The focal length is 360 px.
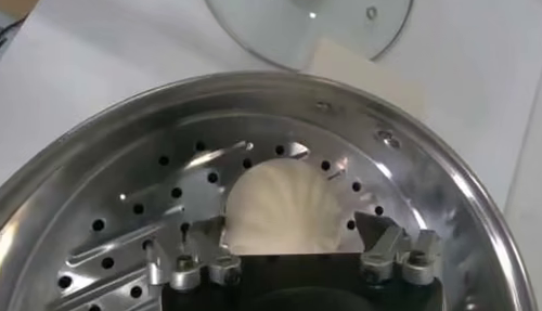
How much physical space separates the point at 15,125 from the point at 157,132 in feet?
0.641

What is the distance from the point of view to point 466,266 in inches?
9.72

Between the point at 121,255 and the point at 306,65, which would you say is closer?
the point at 121,255

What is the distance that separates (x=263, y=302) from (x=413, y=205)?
0.168 meters

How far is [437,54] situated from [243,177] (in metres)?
0.351

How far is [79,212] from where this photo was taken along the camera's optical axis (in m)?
0.240

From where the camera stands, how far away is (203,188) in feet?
0.834

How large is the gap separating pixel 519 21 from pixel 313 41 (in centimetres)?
32.6

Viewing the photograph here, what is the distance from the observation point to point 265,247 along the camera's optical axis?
0.235m

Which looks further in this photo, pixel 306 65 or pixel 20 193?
pixel 306 65

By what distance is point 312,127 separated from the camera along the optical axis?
0.849ft

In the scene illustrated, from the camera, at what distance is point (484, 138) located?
465 mm

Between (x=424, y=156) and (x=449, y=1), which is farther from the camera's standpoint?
(x=449, y=1)

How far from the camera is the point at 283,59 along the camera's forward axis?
40.8 centimetres

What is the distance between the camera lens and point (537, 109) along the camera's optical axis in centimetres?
48.7

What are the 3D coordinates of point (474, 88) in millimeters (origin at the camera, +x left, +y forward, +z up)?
(-275, 468, 91)

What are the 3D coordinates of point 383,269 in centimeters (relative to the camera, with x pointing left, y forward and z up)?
(-4.5, 14.4, -4.6)
